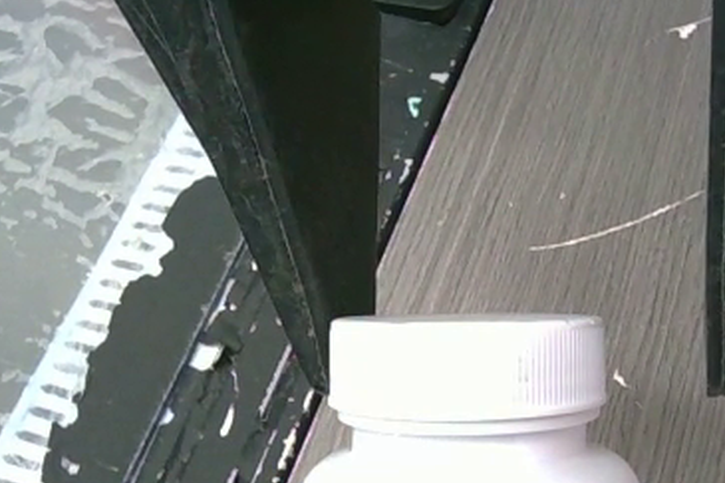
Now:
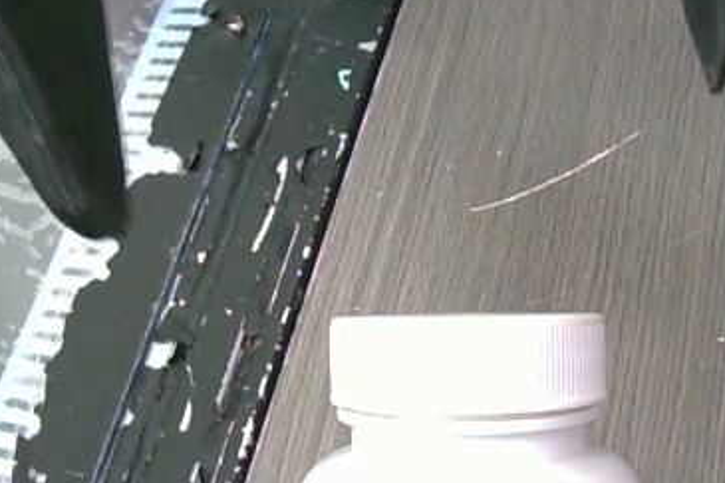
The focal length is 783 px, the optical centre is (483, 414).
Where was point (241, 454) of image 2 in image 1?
[280, 465]
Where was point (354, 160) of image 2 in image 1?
[417, 186]
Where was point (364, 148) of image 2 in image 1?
[428, 175]
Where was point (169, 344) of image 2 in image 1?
[216, 348]
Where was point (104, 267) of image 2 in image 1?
[156, 263]
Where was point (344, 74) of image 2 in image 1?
[414, 102]
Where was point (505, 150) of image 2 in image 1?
[568, 194]
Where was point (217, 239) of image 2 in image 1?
[273, 248]
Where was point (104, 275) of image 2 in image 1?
[156, 271]
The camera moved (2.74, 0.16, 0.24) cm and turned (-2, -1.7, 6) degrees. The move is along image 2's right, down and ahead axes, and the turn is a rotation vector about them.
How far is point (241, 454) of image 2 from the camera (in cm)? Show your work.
In image 1: (280, 465)
Lens distortion: small
Without the rotation = (280, 465) rotated by (2, 1.7, -6) degrees = (310, 457)
Parallax in x = 310 - 241 = 69 px
Pixels from centre = 310 - 483 = -173 px
Depth = (focal length * move right - pixels from centre * move ahead) / parallax = (783 * 2.74 - (-173) * 0.24) / 69 = (2145.42 - (-41.52)) / 69 = 2186.94 / 69 = 31.7 cm
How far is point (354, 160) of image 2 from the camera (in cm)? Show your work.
In image 1: (417, 186)
Lens distortion: small
Without the rotation = (417, 186) rotated by (2, 1.7, -6) degrees = (415, 164)
Parallax in x = 415 - 354 = 61 px
Pixels from centre = 415 - 483 = -68 px
Depth = (focal length * move right - pixels from centre * move ahead) / parallax = (783 * 2.74 - (-68) * 0.24) / 61 = (2145.42 - (-16.32)) / 61 = 2161.74 / 61 = 35.4 cm
